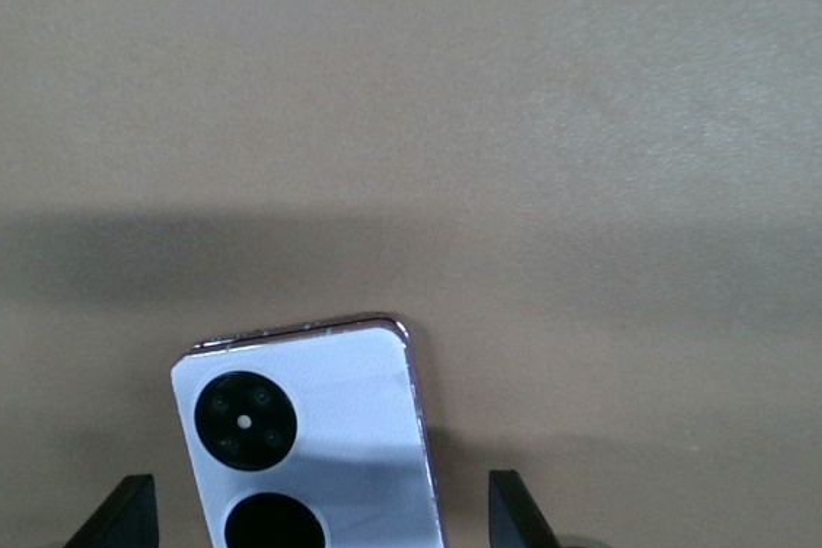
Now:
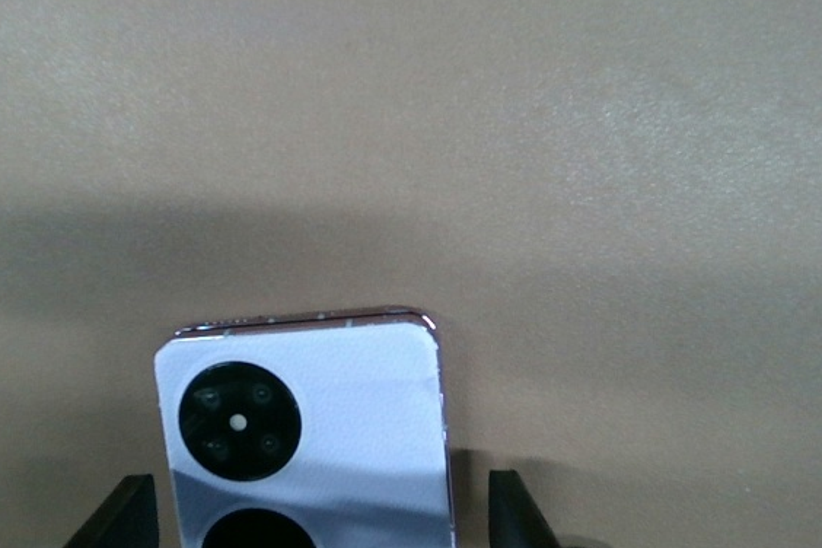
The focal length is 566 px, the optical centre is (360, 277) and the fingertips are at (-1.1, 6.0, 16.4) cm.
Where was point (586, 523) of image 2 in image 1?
[555, 488]
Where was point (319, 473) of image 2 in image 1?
[315, 459]
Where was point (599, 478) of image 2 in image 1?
[563, 448]
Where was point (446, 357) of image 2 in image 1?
[419, 353]
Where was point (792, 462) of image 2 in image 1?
[731, 421]
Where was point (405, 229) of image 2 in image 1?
[391, 229]
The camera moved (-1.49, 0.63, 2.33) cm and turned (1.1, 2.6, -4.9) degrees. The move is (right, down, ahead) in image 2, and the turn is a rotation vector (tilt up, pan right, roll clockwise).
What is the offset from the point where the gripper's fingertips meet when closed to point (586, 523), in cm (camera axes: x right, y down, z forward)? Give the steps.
In image 1: (555, 488)
Lens distortion: small
With the camera's turn undone = (555, 488) rotated by (-1.1, -2.6, 4.9) degrees = (509, 512)
Disparity in x = 509 - 586 = -77 px
Pixels from centre = 509 - 360 = 149 px
Depth = (focal length · move right - pixels from centre · move ahead) / disparity = (566 · (-1.49) - 149 · 2.33) / (-77) = (-843.34 - 347.17) / (-77) = -1190.51 / (-77) = 15.5 cm
Right of the camera = (x - centre x) · depth / focal length = (586 - 360) · 15.5 / 566 = 6.2 cm
Down from the camera = (y - centre y) · depth / focal length = (523 - 277) · 15.5 / 566 = 6.7 cm
Offset = (right, down, depth) - fingertips = (6.2, 6.7, 15.5) - (-1.1, 6.0, 16.4) = (7.3, 0.7, -0.9) cm
Between the fingers? no
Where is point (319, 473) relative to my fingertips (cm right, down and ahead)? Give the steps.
In image 1: (315, 459)
Lens distortion: small
With the camera's turn undone = (315, 459) rotated by (-1.1, -2.6, 4.9) degrees = (273, 466)
Disparity in x = 273 - 319 = -46 px
Pixels from centre = 273 - 360 = -87 px
Depth = (focal length · move right - pixels from centre · move ahead) / disparity = (566 · (-1.49) - (-87) · 2.33) / (-46) = (-843.34 - (-202.71)) / (-46) = -640.63 / (-46) = 13.9 cm
Right of the camera = (x - centre x) · depth / focal length = (319 - 360) · 13.9 / 566 = -1.0 cm
Down from the camera = (y - centre y) · depth / focal length = (473 - 277) · 13.9 / 566 = 4.8 cm
Offset = (right, down, depth) - fingertips = (-1.0, 4.8, 13.9) - (-1.1, 6.0, 16.4) = (0.1, -1.2, -2.5) cm
Between the fingers? maybe
